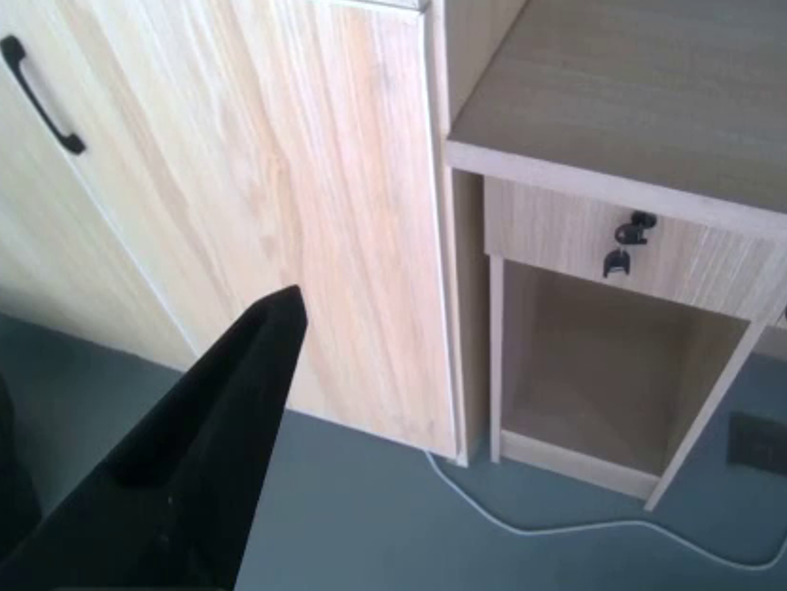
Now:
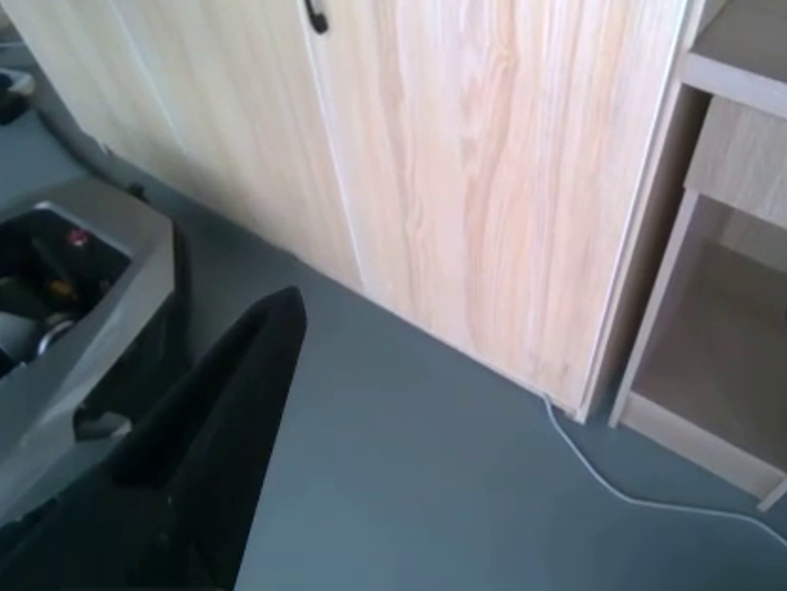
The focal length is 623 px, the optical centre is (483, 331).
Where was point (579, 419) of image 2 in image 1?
[462, 463]
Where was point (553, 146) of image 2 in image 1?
[349, 236]
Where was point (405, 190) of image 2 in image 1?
[221, 288]
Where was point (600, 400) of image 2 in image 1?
[476, 443]
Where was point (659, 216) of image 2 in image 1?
[475, 278]
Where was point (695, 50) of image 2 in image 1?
[452, 138]
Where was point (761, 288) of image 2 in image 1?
[608, 298]
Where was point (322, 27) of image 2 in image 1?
[78, 147]
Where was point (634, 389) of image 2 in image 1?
[505, 428]
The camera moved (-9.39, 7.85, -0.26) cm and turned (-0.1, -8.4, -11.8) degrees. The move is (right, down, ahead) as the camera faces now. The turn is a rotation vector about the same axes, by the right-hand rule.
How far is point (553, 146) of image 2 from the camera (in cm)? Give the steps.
Same point in image 1: (349, 236)
Lens distortion: small
Corrected for the turn = (349, 236) rotated by (0.1, 8.4, 11.8) degrees = (463, 221)
Shift in x = 463 - 553 = -90 px
Pixels from centre = 463 - 483 = -20 px
Depth = (focal length · move right - pixels from centre · move ahead) / shift = (623 · (-9.39) - (-20) · (-0.26)) / (-90) = (-5849.97 - 5.2) / (-90) = -5855.17 / (-90) = 65.1 cm
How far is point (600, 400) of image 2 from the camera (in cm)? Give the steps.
Same point in image 1: (476, 443)
Lens distortion: small
Corrected for the turn = (476, 443) rotated by (0.1, 8.4, 11.8) degrees = (544, 448)
Shift in x = 544 - 600 = -56 px
Pixels from centre = 544 - 483 = 61 px
Depth = (focal length · move right - pixels from centre · move ahead) / shift = (623 · (-9.39) - 61 · (-0.26)) / (-56) = (-5849.97 - (-15.86)) / (-56) = -5834.11 / (-56) = 104.2 cm
